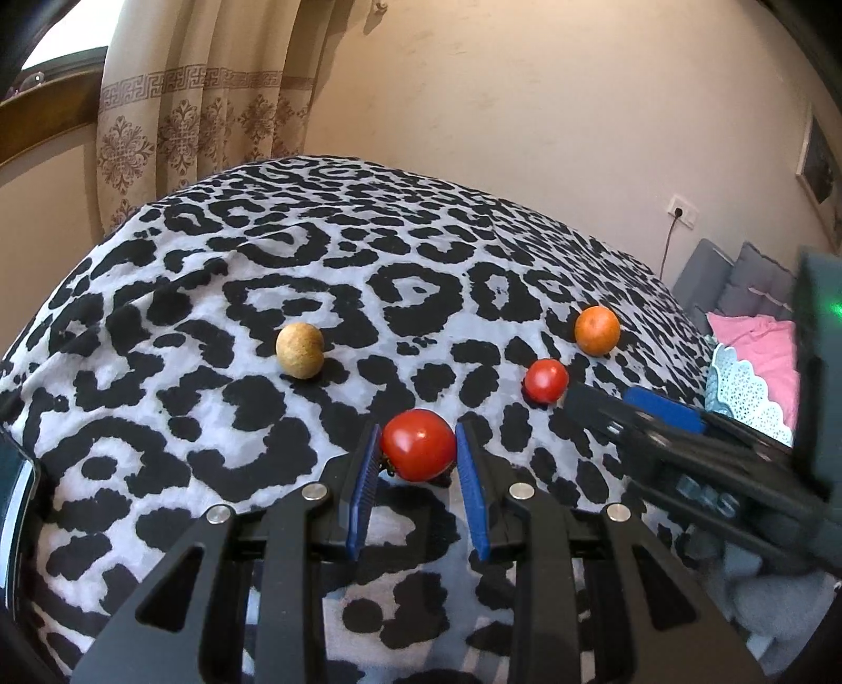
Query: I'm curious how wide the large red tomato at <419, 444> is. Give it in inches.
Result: approximately 1.0 inches
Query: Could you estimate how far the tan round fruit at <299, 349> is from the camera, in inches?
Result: approximately 5.7 inches
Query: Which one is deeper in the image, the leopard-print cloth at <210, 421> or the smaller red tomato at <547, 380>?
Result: the smaller red tomato
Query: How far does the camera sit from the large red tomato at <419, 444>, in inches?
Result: approximately 4.5 inches
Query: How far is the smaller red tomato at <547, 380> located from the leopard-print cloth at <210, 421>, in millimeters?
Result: approximately 181 millimeters
